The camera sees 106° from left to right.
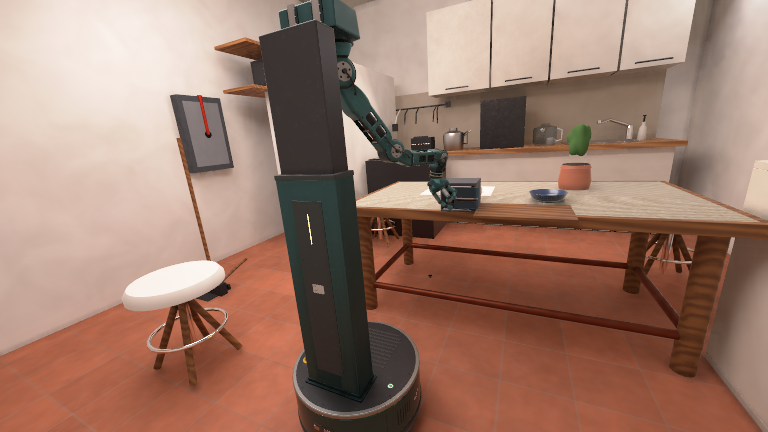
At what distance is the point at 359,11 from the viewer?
4.282m

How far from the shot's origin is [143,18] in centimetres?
240.1

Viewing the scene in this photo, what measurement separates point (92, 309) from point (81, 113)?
57.29 inches

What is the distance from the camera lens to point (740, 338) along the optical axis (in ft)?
3.933

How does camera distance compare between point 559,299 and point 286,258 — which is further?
point 286,258

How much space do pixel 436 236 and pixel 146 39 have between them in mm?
3250

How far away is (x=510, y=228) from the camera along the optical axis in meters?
3.440

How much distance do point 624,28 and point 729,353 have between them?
2959 millimetres

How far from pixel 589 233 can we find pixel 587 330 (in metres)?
1.840

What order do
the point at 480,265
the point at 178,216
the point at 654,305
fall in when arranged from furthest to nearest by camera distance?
1. the point at 178,216
2. the point at 480,265
3. the point at 654,305

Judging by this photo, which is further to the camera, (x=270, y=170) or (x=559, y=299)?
(x=270, y=170)

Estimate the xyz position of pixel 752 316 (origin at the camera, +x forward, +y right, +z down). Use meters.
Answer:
(1.144, 1.456, 0.397)

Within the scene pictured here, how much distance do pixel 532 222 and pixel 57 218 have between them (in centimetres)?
303.3

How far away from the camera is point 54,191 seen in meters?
1.991

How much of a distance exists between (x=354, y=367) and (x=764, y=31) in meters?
3.731

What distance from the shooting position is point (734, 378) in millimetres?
1220

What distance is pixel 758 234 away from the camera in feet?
3.435

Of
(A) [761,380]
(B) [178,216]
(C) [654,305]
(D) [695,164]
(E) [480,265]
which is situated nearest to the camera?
(A) [761,380]

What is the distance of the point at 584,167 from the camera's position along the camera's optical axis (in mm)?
1736

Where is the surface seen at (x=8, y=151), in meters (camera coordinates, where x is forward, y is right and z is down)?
(1.805, -2.340, -0.402)

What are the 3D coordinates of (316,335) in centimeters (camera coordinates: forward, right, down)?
(104.1, -24.3, 43.0)

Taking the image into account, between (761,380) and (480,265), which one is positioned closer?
(761,380)

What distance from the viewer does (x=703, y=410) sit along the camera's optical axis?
45.76 inches
